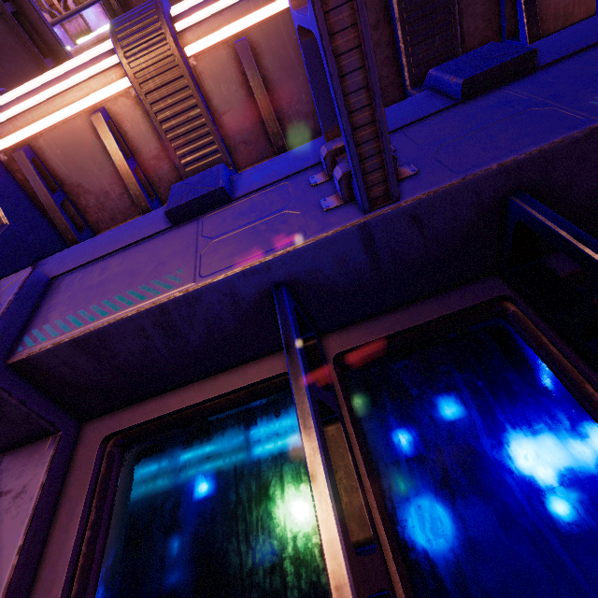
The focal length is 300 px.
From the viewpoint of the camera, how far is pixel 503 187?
4.38 ft

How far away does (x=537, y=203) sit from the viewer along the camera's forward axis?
4.15 feet

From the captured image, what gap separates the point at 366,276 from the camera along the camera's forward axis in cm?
150

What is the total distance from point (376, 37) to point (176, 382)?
8.86 ft

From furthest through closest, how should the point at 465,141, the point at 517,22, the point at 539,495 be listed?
1. the point at 517,22
2. the point at 465,141
3. the point at 539,495

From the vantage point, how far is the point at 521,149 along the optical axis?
50.9 inches

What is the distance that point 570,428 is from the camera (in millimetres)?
1222

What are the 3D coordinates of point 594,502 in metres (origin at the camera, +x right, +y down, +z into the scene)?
(1.06, 0.73, 1.07)

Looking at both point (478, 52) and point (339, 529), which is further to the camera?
point (478, 52)

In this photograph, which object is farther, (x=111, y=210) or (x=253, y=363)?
(x=111, y=210)

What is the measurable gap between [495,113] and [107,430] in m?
2.74

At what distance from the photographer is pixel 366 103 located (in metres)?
1.14

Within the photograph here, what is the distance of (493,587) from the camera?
3.37 ft

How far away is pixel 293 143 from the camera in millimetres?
2406

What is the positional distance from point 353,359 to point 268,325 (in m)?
0.50

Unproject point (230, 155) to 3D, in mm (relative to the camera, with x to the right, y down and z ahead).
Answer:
(-554, -1158, 2414)

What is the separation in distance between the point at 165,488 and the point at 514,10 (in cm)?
379

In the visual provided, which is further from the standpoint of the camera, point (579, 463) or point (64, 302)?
point (64, 302)

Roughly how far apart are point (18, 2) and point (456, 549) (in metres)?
7.66

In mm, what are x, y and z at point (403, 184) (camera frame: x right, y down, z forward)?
(492, -541, 1412)

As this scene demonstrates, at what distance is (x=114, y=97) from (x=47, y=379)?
199cm

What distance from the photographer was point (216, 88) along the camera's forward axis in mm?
2203

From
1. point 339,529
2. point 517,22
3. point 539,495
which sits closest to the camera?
point 339,529
